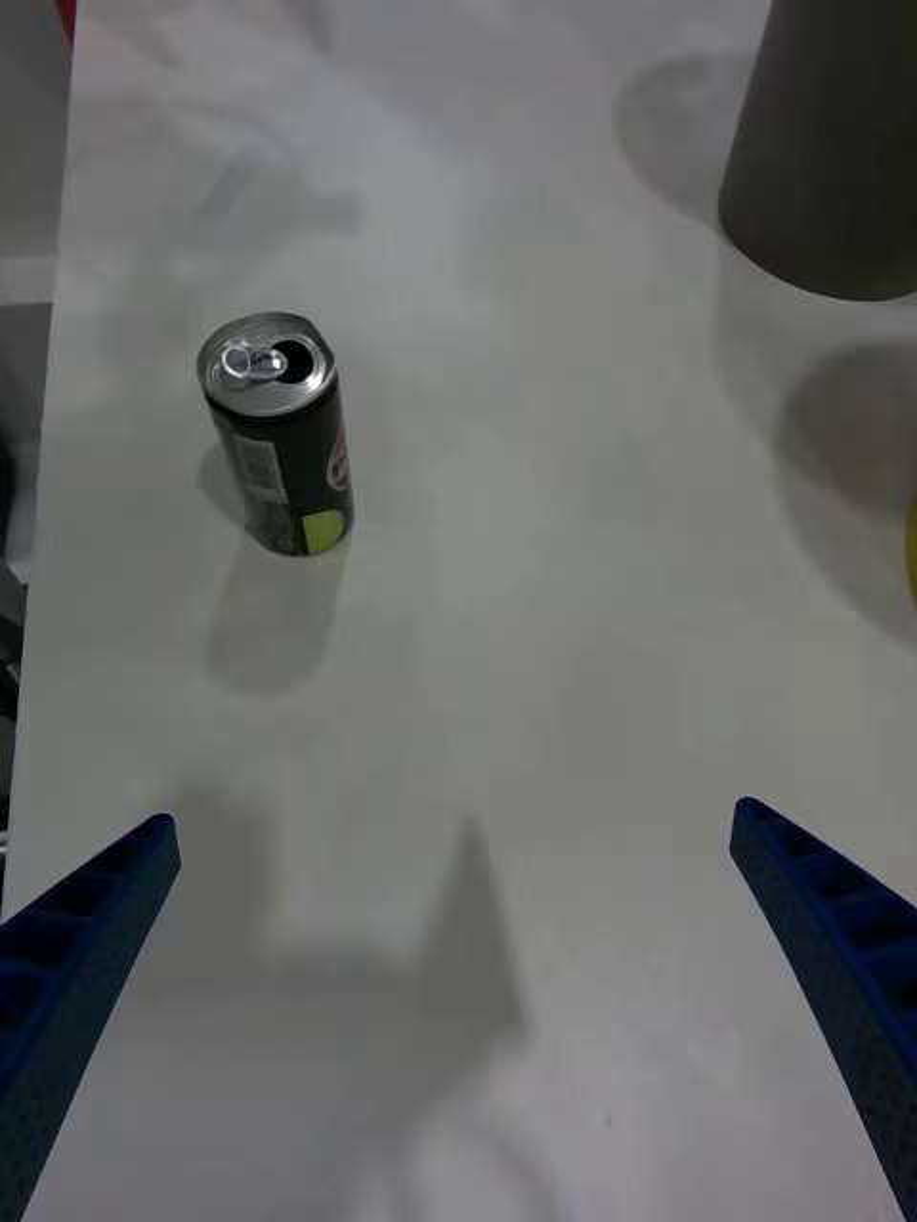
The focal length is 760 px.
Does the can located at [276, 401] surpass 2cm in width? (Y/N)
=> Y
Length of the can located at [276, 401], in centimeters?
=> 10.9cm
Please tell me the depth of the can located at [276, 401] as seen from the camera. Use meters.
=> 0.272m
